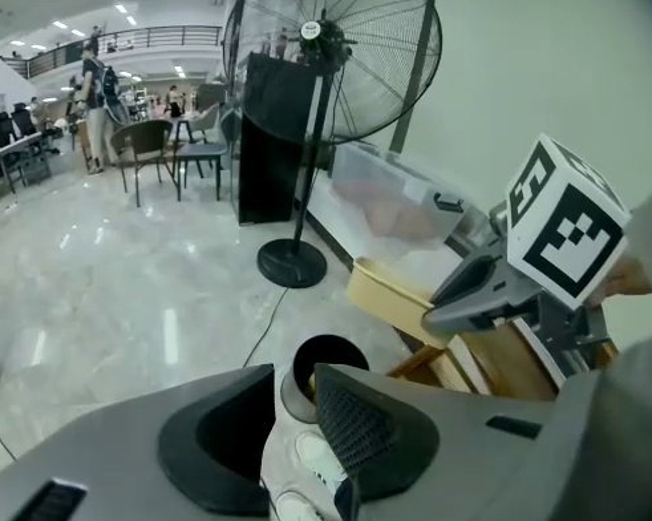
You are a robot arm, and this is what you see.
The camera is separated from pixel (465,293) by 17.9 centimetres.
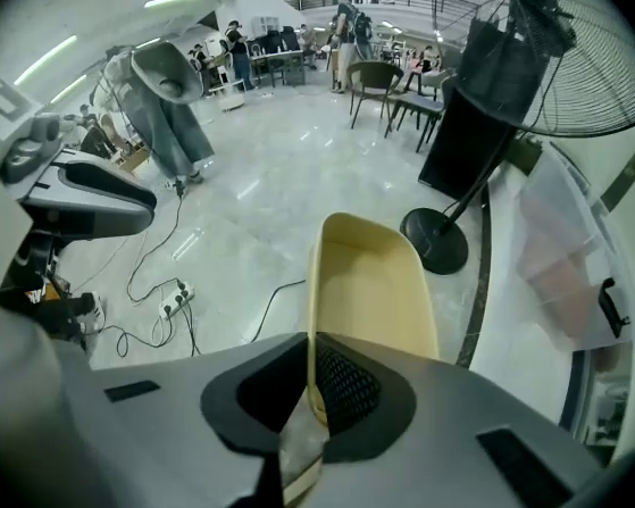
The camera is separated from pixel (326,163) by 119.4 centimetres.
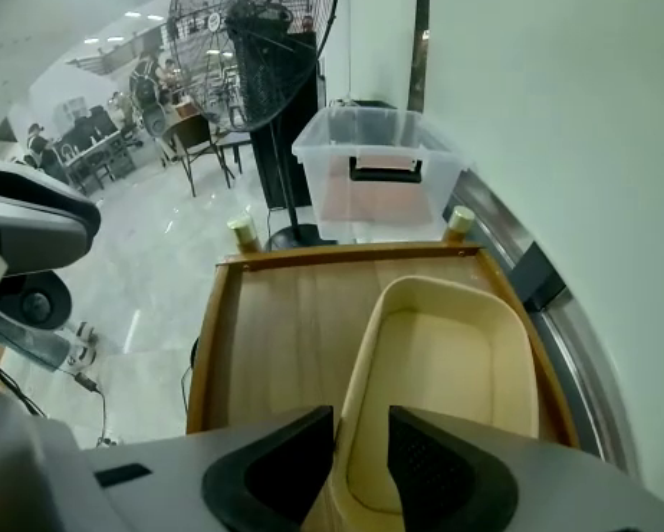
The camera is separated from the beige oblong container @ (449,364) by 12.8 centimetres.
